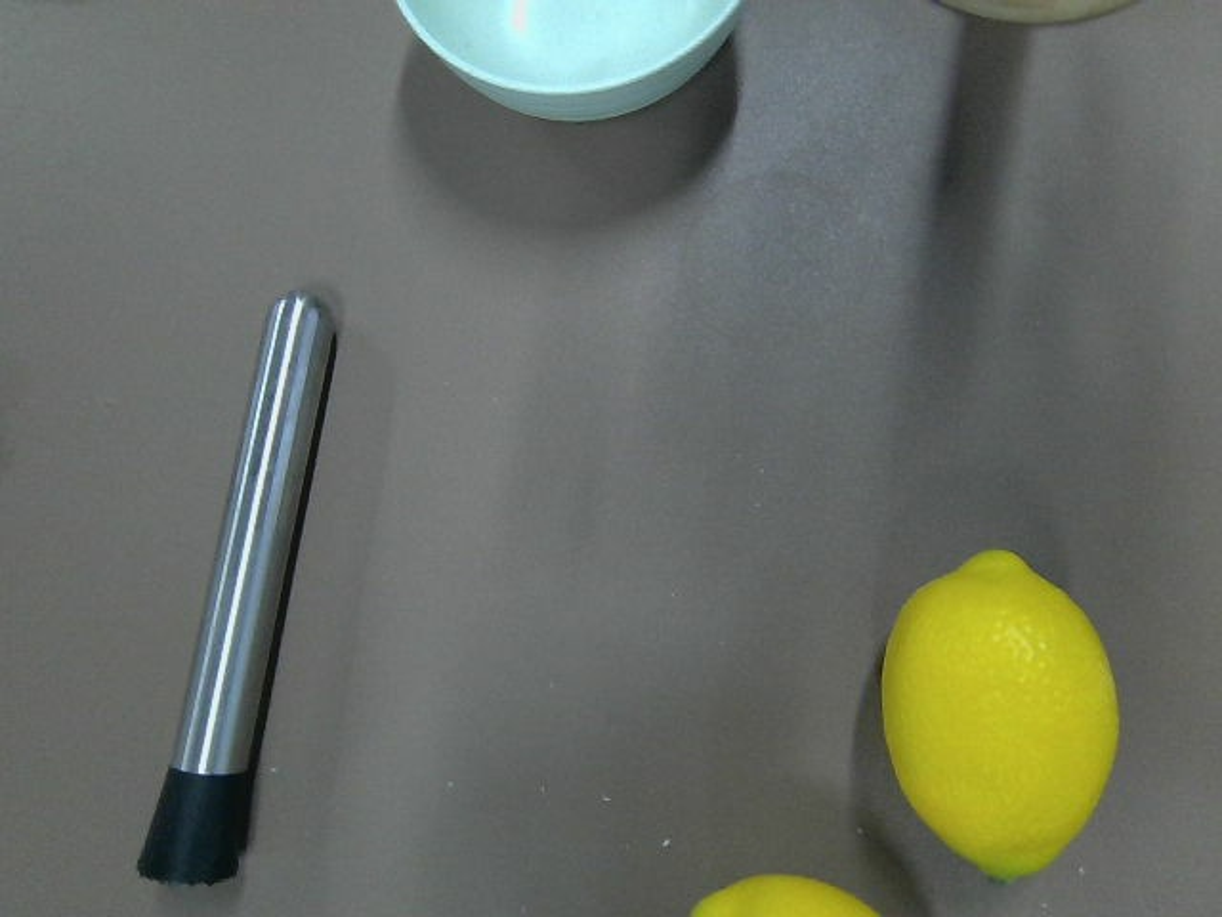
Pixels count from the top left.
If the lemon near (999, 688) were pushed sideways toward the image's middle, would it go right or left?
Options: right | left
left
Moving the lemon the least distance sideways to touch a side border, which border, right or left, would it touch?
Options: right | left
right
